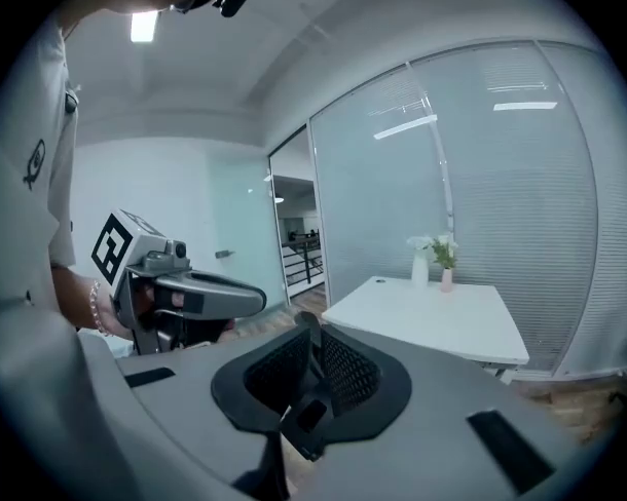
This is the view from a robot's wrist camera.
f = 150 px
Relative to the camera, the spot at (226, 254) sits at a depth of 1674 millimetres.
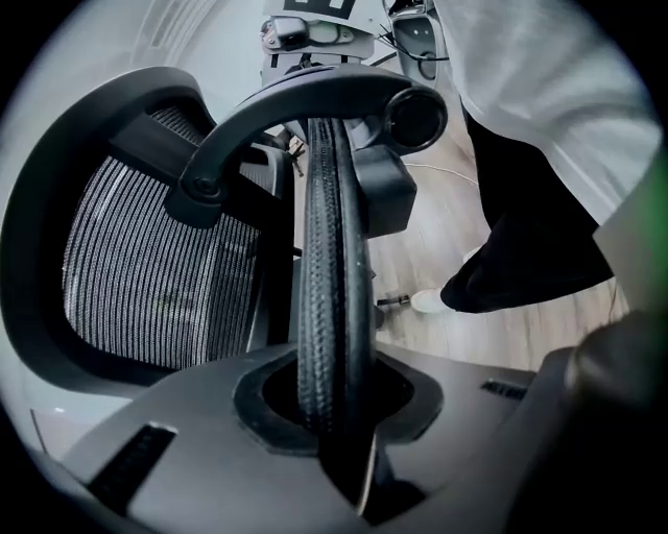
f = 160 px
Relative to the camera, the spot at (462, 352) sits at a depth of 534 millimetres.
